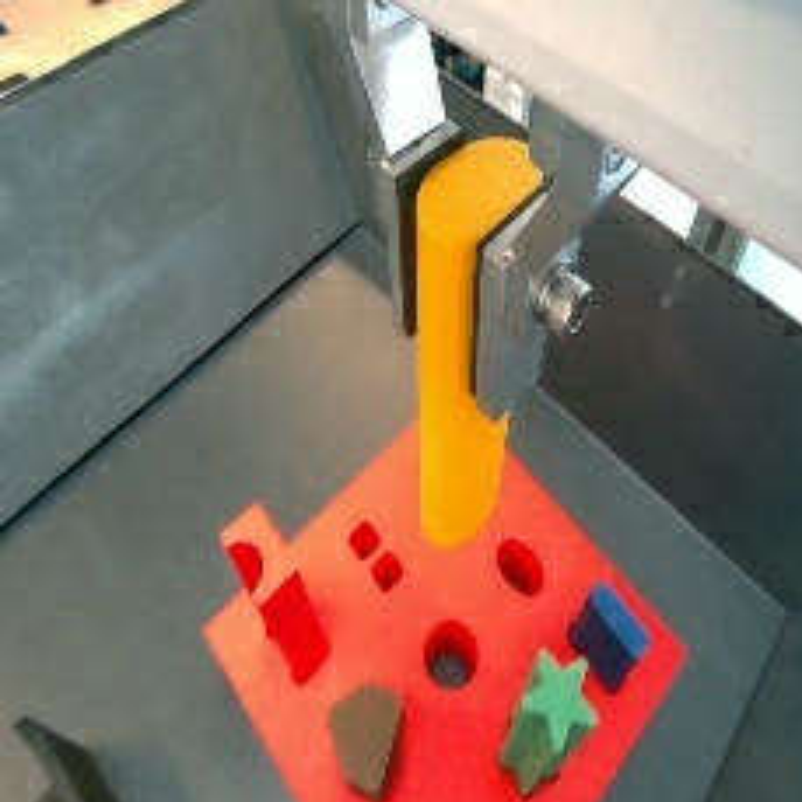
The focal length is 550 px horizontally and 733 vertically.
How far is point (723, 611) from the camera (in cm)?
43.0
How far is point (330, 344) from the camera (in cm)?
53.4
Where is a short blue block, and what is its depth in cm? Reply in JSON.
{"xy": [604, 632], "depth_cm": 32.5}
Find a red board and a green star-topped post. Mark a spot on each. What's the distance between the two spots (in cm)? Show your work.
Red board: at (446, 772), depth ≈ 32.9 cm
Green star-topped post: at (551, 716), depth ≈ 24.7 cm
Offset in the image plane ≈ 7.3 cm
Depth offset = 32.9 - 24.7 = 8.2 cm
Straight-line distance = sqrt(offset in the image plane^2 + depth offset^2) = sqrt(7.3^2 + 8.2^2) = 11.0 cm
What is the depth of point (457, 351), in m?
0.139
